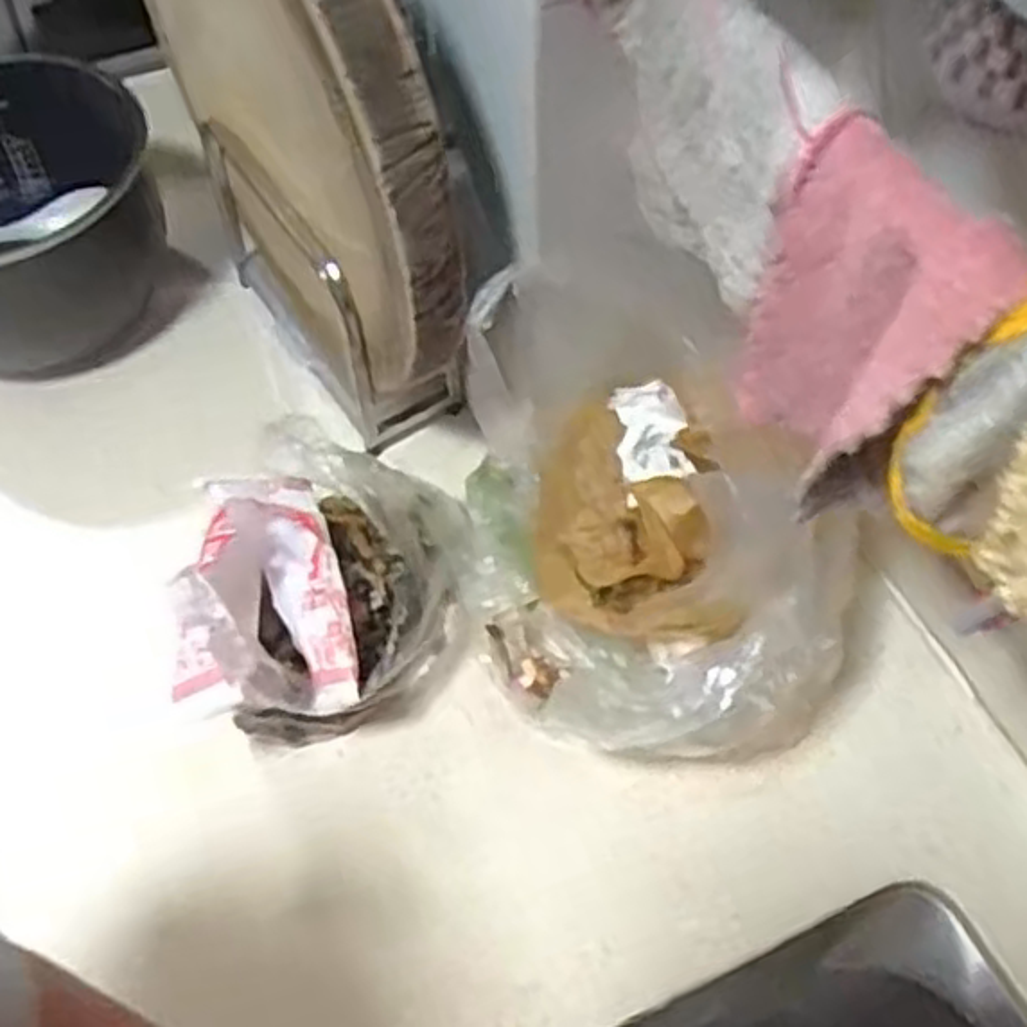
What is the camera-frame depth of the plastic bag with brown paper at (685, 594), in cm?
67.8
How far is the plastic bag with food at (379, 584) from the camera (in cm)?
68.2
